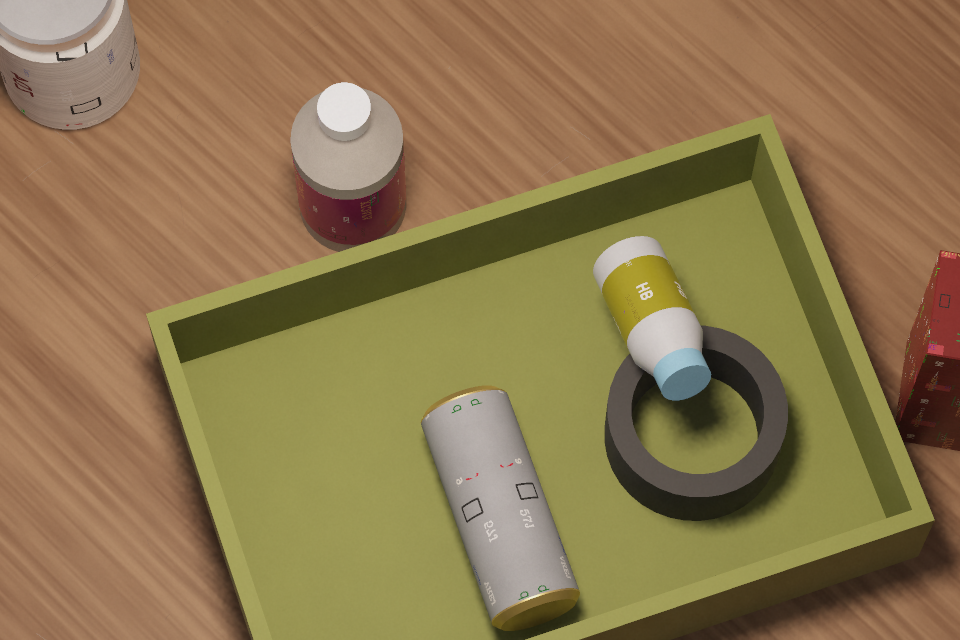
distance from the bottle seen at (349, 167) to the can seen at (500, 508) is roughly 0.2 m
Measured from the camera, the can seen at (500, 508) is 1.9 m away.
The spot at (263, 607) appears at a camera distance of 1.9 m.
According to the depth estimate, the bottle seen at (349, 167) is 1.9 m from the camera.
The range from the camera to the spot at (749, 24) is 2.1 m.
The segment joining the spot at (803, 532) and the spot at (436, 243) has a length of 0.3 m.
